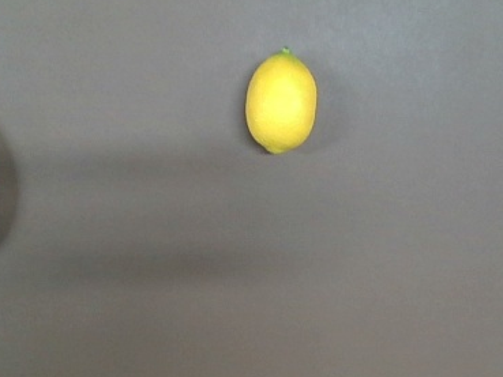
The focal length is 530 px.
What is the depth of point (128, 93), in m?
0.508
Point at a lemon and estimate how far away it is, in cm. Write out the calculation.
Position in the image: (282, 89)
Edge pixels: (280, 52), (280, 153)
Apparent size = 153 − 52 = 101 px
True size ≈ 8.7 cm
Distance = focal length × true size ÷ apparent size = 530 × 8.7 ÷ 101 = 45.7 cm
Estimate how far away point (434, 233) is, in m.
0.542
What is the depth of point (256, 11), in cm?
48.7
